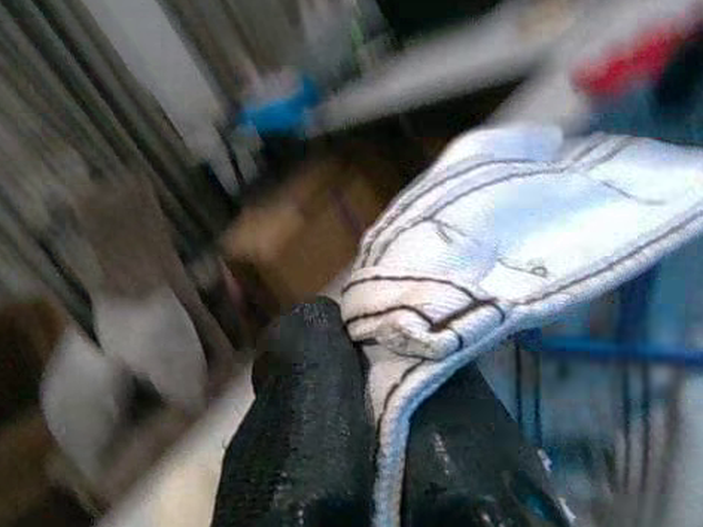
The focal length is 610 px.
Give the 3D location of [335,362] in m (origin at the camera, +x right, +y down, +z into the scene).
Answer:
(-0.002, 0.012, 0.070)

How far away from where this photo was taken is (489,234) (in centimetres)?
9.5

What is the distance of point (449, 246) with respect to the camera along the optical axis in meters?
0.088

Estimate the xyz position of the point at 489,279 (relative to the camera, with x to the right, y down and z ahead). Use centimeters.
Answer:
(1.8, 0.2, 8.2)

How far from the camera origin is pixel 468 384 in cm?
6.7

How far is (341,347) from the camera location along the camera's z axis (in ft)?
0.238

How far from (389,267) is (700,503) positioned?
0.324 metres

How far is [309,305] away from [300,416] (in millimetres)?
25

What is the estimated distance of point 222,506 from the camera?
0.060 meters

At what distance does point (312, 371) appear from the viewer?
0.069 m

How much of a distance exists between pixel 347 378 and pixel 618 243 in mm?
54

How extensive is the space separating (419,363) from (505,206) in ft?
0.148

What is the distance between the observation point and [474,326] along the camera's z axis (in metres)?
0.070

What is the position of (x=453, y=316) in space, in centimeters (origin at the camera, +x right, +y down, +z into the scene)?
(1.2, 0.6, 7.1)

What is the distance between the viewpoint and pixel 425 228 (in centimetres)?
9.6

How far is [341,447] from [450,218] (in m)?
0.050

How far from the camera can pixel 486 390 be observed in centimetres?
6.8
